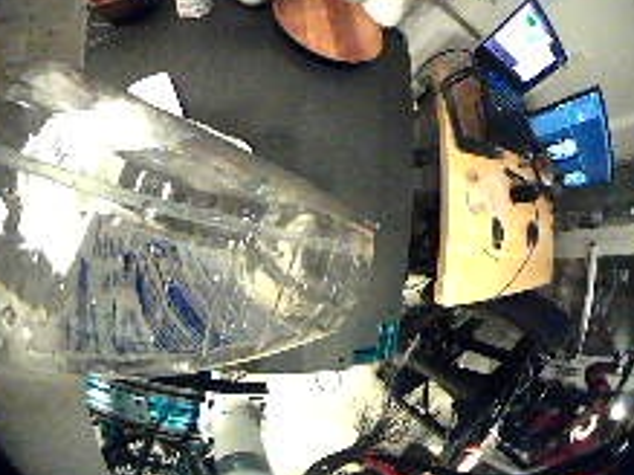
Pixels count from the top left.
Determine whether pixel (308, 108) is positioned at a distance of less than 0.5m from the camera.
Yes
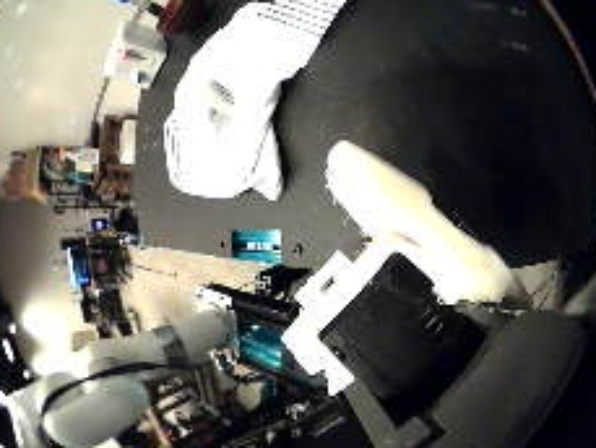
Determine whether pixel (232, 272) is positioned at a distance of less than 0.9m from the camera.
No
